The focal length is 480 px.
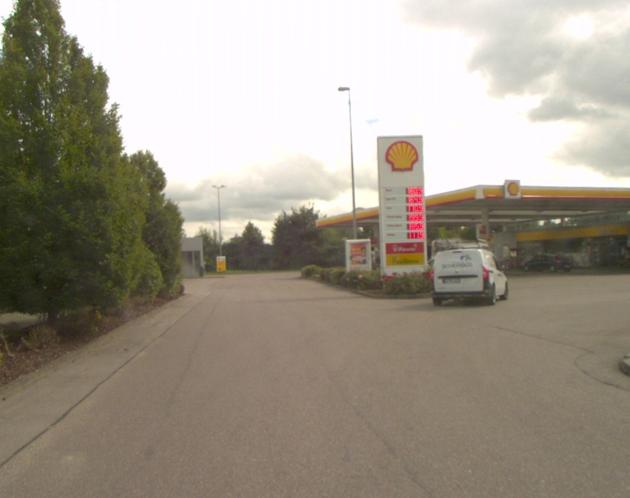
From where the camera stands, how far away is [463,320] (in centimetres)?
1333

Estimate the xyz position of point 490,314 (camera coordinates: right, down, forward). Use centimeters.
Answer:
(481, 185, 1442)

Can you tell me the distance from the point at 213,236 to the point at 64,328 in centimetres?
6278

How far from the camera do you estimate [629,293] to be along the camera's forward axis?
2037 centimetres

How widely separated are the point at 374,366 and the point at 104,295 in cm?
492

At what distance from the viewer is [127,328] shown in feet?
36.5

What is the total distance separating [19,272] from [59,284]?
2.33 feet

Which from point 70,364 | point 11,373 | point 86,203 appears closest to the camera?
point 11,373

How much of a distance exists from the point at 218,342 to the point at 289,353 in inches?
76.3

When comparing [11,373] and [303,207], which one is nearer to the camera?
[11,373]

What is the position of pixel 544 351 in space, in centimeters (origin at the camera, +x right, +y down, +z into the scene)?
(389, 179, 897)

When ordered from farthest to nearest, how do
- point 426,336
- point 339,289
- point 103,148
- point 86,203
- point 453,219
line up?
point 453,219
point 339,289
point 426,336
point 103,148
point 86,203

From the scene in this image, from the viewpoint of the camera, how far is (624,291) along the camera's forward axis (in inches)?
840

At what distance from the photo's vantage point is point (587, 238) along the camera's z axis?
183ft

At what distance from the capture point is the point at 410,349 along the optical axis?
9.10m

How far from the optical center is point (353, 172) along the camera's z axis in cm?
3073

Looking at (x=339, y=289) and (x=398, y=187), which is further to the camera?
(x=339, y=289)

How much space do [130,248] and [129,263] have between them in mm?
681

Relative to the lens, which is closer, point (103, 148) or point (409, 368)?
point (409, 368)

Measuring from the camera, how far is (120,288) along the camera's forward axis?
348 inches

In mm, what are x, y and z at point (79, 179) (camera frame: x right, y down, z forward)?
(-4594, -1359, 8876)

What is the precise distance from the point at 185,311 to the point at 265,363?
8709 millimetres

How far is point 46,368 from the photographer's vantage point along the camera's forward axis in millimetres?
6807
